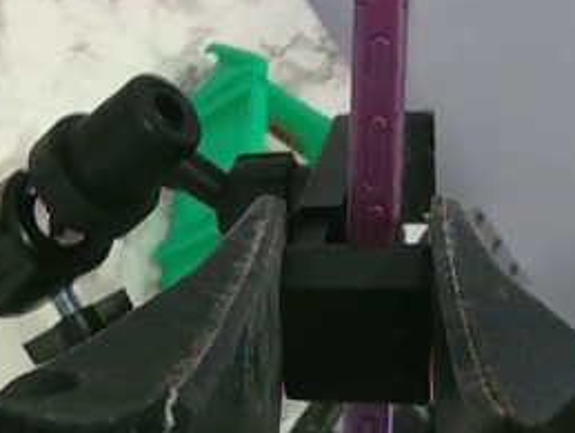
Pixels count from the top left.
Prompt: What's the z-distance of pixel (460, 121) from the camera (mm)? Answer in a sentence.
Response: Its depth is about 746 mm.

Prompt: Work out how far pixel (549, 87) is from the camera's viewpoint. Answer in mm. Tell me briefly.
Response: Depth: 693 mm.

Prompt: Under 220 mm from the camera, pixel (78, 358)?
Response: yes

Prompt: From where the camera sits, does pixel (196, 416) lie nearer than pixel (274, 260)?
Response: yes

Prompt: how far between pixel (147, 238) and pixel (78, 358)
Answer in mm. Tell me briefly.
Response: 429 mm

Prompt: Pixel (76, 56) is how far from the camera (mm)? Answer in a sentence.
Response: Pixel (76, 56) sits about 522 mm away.

